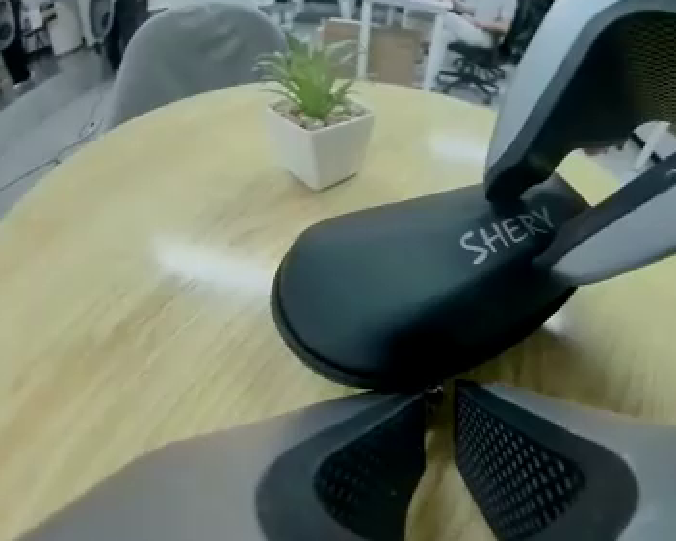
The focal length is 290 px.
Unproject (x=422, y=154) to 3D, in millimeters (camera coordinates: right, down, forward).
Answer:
(66, -96, 220)

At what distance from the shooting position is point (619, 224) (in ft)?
0.170

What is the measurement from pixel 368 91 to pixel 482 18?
8.778ft

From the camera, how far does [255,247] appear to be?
6.61 inches

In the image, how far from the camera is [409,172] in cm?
20.7

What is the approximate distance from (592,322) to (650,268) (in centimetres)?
9.5

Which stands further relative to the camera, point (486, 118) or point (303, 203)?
point (486, 118)

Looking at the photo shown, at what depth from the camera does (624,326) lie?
0.117 m

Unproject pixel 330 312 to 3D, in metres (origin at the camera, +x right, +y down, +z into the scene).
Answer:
(-0.003, 0.013, 0.091)

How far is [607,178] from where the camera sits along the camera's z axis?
0.205 meters

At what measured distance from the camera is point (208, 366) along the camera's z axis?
13.0 cm

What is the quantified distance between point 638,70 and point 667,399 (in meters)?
0.171

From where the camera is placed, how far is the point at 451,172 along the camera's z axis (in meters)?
0.206

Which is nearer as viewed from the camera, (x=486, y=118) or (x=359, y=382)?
(x=359, y=382)

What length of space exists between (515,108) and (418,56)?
2.481 meters

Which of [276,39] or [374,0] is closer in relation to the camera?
[276,39]

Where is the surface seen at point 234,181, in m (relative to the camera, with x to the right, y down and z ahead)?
(-0.074, -0.059, 0.202)

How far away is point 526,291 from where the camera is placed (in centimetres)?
8.3

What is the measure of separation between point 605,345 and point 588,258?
0.101 m

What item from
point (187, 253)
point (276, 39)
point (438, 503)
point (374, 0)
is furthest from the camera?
point (374, 0)

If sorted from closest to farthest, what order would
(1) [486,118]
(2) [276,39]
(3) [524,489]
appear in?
(3) [524,489], (1) [486,118], (2) [276,39]

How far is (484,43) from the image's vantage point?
1808mm
